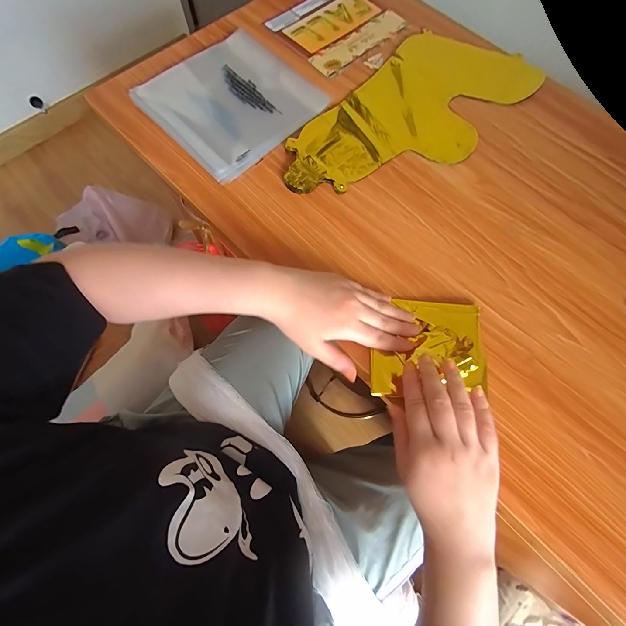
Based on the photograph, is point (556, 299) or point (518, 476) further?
point (556, 299)

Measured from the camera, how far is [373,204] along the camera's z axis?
1.335 feet

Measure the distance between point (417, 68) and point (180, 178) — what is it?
0.40 meters

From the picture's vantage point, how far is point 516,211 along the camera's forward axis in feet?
1.35

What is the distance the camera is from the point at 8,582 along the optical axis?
15.7 centimetres

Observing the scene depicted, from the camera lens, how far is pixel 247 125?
441 millimetres

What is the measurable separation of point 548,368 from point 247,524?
366 mm

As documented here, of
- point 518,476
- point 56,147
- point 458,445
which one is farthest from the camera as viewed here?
point 56,147

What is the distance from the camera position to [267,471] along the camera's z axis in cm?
41.3

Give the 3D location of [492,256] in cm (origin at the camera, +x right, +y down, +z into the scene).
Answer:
(22.5, -7.1, 38.8)

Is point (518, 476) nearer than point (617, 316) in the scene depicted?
Yes

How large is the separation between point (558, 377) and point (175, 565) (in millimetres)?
408

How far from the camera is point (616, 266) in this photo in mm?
384

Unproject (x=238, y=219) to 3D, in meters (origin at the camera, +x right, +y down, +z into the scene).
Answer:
(-0.096, -0.121, 0.400)

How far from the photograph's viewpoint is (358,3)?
1.749 feet

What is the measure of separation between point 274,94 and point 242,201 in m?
0.19

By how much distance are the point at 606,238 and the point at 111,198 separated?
1.26 meters

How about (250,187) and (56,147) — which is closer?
(250,187)

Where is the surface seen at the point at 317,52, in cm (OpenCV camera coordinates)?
(0.7, -41.3, 49.3)

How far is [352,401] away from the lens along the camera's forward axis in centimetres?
103.9

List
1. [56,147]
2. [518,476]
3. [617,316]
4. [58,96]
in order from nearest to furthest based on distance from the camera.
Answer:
[518,476] → [617,316] → [56,147] → [58,96]

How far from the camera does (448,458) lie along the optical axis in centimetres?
26.3

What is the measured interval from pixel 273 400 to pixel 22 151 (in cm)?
170.4
